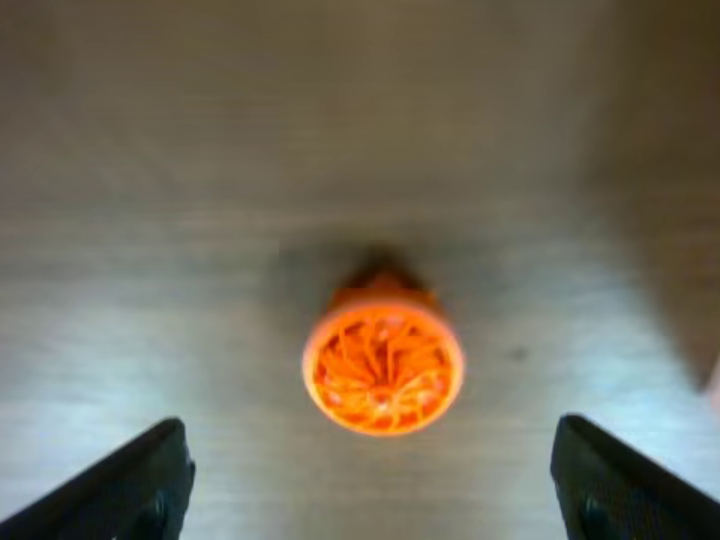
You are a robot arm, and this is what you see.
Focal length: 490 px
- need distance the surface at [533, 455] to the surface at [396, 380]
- 8.7 cm
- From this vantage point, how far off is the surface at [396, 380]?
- 14.9 cm
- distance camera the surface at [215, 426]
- 19.8 cm
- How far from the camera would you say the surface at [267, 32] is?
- 13.7 cm
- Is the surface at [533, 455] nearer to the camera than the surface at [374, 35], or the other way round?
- The surface at [374, 35]
